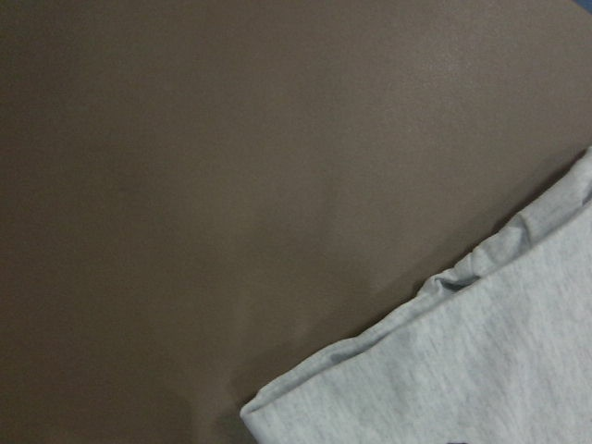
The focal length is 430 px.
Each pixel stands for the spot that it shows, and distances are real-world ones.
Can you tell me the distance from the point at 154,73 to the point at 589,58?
0.206m

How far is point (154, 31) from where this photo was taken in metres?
0.156

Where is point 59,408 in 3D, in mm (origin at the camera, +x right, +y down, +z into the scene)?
(-80, 62, 144)

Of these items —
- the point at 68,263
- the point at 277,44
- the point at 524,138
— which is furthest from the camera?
the point at 524,138

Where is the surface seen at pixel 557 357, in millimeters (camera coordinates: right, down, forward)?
(113, 58, 186)

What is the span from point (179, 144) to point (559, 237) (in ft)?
0.533

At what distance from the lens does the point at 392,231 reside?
0.179 meters

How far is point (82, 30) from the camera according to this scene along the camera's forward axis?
149 millimetres

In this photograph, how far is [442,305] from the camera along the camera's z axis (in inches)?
6.84

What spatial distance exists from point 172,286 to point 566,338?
16.8 cm

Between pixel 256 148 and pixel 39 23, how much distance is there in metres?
0.085

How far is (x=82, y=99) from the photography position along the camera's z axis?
148 mm

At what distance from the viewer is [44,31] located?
146mm

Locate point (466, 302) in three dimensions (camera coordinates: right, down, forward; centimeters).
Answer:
(7.0, 3.2, 17.6)

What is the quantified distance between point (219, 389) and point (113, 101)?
11.0 cm

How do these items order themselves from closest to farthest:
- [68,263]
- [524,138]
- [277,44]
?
[68,263], [277,44], [524,138]

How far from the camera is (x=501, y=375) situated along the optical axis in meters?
0.180

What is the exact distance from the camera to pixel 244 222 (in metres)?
0.162

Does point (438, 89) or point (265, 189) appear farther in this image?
point (438, 89)

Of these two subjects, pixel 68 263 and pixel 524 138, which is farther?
pixel 524 138

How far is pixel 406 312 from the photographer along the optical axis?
176mm

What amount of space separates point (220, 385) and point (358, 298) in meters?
0.063

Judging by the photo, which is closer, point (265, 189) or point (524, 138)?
point (265, 189)
